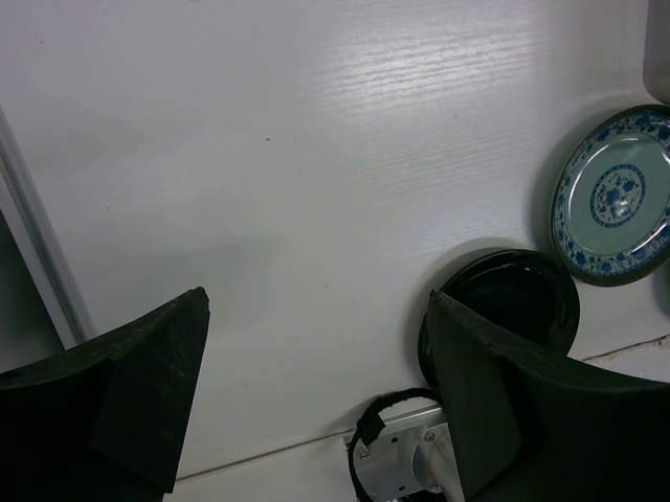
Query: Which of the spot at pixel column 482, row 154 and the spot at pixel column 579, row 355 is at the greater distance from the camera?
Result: spot at pixel column 579, row 355
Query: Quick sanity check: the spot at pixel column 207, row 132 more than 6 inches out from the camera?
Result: Yes
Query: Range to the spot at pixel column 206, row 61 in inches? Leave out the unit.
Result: 10.0
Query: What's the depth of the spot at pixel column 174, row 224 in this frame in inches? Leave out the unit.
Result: 11.0
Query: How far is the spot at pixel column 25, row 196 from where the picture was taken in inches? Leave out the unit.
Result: 10.2
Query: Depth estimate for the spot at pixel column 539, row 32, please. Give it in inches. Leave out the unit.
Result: 11.5
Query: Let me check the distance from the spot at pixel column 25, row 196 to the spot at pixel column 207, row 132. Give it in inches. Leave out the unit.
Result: 4.8
